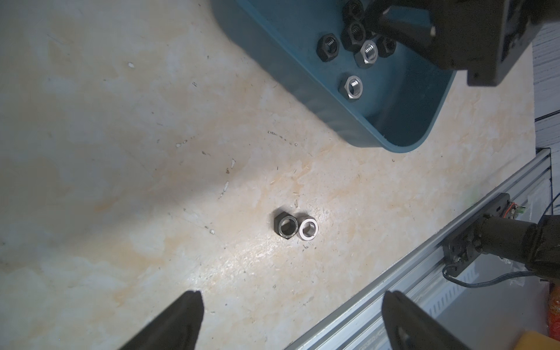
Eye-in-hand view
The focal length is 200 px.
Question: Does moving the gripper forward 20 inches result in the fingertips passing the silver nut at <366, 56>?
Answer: Yes

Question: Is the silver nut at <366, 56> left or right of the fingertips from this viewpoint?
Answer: Right

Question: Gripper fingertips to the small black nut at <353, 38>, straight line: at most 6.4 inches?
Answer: No

